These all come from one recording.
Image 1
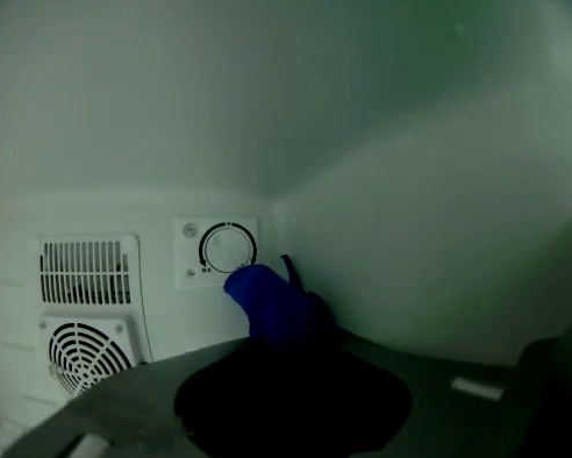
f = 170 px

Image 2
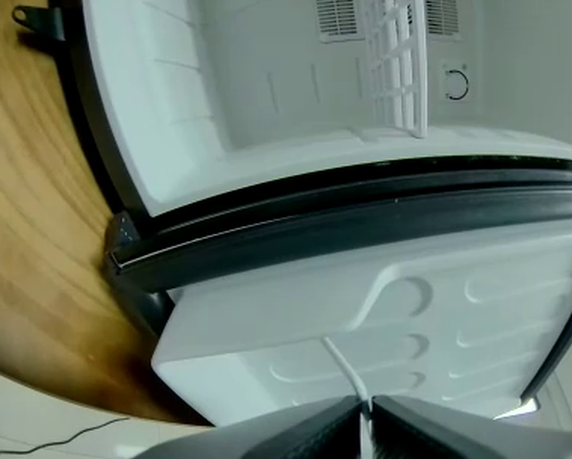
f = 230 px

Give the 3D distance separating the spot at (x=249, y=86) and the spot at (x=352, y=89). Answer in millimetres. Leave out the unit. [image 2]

143

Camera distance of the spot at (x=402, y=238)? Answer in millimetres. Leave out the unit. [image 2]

119

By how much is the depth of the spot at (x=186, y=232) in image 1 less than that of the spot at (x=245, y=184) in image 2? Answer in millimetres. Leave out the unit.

51

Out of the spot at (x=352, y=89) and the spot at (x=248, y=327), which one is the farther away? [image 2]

spot at (x=352, y=89)

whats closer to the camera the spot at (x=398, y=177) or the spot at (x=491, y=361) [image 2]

spot at (x=398, y=177)

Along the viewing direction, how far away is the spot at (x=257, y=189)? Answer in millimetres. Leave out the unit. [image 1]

134

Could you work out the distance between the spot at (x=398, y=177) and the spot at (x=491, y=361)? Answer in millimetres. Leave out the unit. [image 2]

222

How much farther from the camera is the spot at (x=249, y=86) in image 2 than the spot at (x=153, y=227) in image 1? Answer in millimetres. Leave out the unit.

215

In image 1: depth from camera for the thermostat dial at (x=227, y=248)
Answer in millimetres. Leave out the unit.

130

